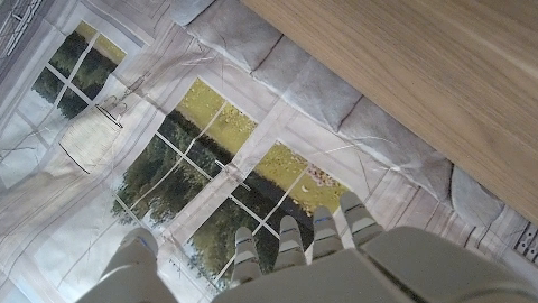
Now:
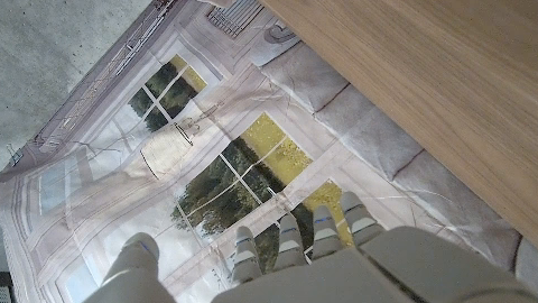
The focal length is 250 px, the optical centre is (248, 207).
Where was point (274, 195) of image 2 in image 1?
[223, 168]
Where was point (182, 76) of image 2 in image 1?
[94, 47]
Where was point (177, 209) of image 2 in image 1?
[117, 202]
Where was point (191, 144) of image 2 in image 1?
[120, 126]
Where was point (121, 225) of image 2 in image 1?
[52, 233]
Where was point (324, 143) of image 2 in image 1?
[266, 102]
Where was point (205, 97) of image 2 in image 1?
[127, 68]
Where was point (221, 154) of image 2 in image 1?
[157, 132]
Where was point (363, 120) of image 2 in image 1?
[302, 73]
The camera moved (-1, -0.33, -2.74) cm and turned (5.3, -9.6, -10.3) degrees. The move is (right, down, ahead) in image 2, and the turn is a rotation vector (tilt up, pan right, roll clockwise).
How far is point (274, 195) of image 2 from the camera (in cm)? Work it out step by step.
Match in image 1: (223, 168)
Lens distortion: small
With the camera's turn undone = (223, 168) rotated by (-5.3, 9.6, 10.3) degrees = (270, 191)
Parallax in x = 270 - 274 = -4 px, too small to triangulate
Estimated depth ~ 47.0 cm
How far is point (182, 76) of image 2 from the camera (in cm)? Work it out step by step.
Match in image 1: (94, 47)
Lens distortion: small, but non-square pixels can throw off triangulation
Estimated depth ~ 66.4 cm
